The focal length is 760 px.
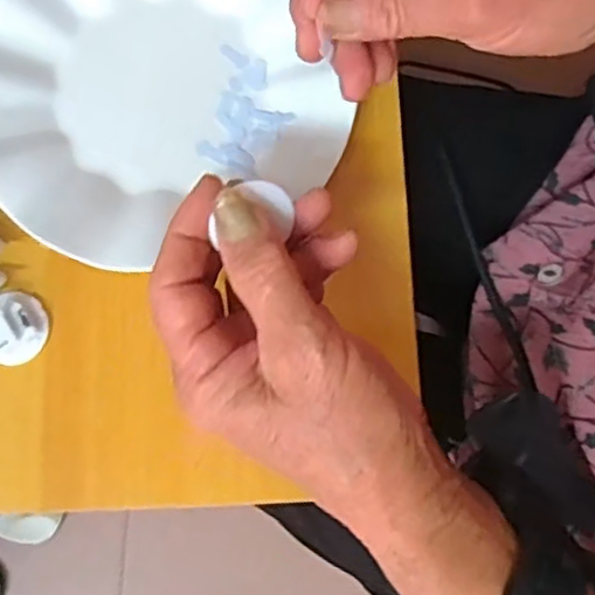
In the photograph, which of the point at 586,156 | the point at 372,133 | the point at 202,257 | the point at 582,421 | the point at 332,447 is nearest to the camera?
the point at 332,447

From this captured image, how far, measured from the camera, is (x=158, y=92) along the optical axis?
1.217 ft

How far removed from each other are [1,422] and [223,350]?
135mm

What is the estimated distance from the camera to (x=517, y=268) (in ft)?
1.30

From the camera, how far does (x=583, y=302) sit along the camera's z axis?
350 mm

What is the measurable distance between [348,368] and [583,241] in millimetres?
182

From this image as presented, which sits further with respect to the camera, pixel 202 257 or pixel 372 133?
pixel 372 133

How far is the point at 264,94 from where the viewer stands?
0.37 meters

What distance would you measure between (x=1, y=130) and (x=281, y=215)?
0.503ft

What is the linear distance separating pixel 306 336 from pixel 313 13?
0.13 meters

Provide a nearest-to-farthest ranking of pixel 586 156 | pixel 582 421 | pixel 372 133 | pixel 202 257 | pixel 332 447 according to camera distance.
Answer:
pixel 332 447 < pixel 202 257 < pixel 582 421 < pixel 372 133 < pixel 586 156

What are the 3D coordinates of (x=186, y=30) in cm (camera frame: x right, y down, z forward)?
(-5.6, -13.4, 37.2)

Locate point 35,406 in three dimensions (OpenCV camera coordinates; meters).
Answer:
(-0.119, 0.049, 0.346)

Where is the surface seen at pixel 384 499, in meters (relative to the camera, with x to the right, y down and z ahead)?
(0.029, 0.068, 0.261)

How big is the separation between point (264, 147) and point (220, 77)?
44 mm

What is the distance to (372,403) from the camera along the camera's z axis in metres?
0.26

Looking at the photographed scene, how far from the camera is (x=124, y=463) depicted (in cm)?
34.1

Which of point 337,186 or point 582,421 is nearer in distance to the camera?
point 582,421

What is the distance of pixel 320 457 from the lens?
25.8 cm

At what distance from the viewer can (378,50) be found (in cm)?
30.2

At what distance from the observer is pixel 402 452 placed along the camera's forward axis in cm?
26.4

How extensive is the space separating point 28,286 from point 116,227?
0.05m

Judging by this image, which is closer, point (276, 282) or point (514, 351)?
point (276, 282)
